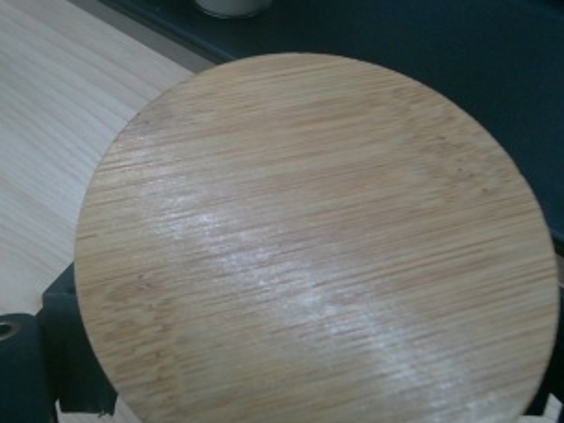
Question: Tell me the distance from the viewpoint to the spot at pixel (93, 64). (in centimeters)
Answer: approx. 25.1 cm

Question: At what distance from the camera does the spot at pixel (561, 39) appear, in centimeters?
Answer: approx. 27.2 cm

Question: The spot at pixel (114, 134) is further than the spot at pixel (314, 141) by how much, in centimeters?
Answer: approx. 16.3 cm

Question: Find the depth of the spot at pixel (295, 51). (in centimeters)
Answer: approx. 25.0 cm

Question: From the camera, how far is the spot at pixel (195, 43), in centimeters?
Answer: approx. 24.5 cm

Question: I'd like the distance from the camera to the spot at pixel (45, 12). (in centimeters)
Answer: approx. 27.2 cm

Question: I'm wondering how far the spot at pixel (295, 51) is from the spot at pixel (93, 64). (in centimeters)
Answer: approx. 13.0 cm

